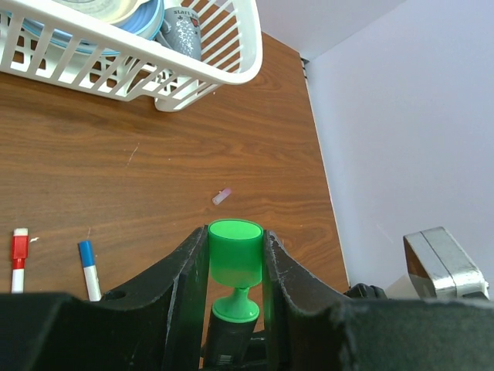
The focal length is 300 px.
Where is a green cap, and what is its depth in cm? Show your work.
Pixel: (235, 239)
Opposite edges: (235, 219), (235, 287)
Apparent span = 287 - 219 = 68 px
Real span: about 3.2 cm
Depth = focal length * real span / apparent span = 300 * 3.2 / 68 = 14.1 cm
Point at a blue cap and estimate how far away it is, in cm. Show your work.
Pixel: (85, 245)
Opposite edges: (84, 240), (89, 266)
Apparent span = sqrt((89 - 84)^2 + (266 - 240)^2) = 26 px
Real span: about 3.1 cm
Depth = focal length * real span / apparent span = 300 * 3.1 / 26 = 35.8 cm
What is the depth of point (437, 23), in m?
0.682
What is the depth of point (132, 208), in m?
0.409
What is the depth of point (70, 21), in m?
0.251
